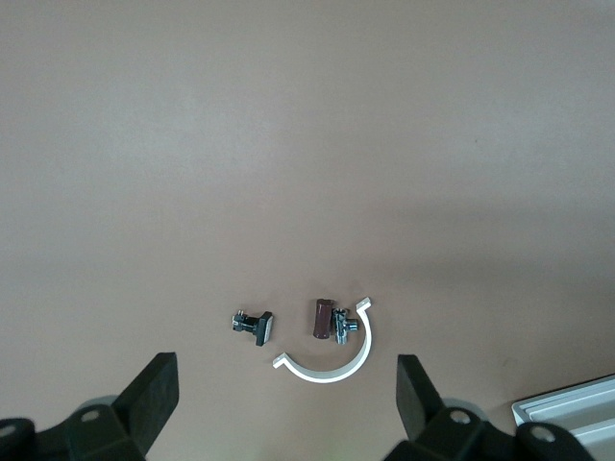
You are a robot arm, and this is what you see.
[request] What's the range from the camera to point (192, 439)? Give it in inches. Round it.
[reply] Roughly 27in
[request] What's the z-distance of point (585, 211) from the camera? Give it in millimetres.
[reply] Roughly 597mm
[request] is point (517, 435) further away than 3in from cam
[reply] Yes
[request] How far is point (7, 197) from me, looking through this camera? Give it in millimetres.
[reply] Roughly 611mm
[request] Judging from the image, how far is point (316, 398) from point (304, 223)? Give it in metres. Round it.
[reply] Roughly 0.32m
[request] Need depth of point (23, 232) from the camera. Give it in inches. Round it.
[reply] Roughly 24in
